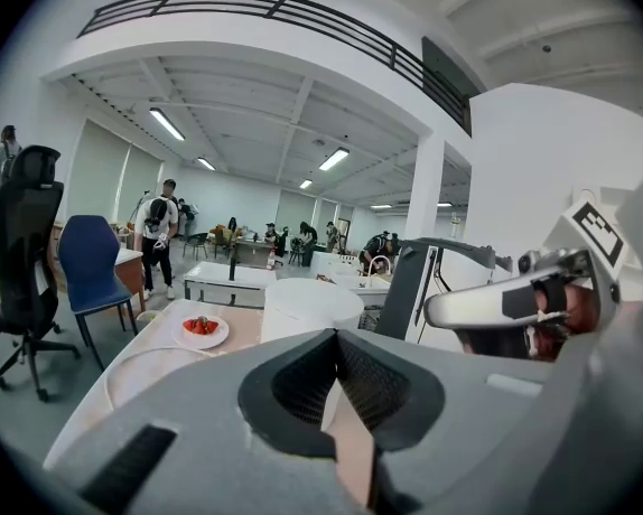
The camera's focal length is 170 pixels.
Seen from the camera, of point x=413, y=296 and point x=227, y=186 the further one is point x=227, y=186.
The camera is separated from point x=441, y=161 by 1.5 m.
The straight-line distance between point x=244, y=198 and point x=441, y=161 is 5.3 m.
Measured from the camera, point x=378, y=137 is 2.3 m away.
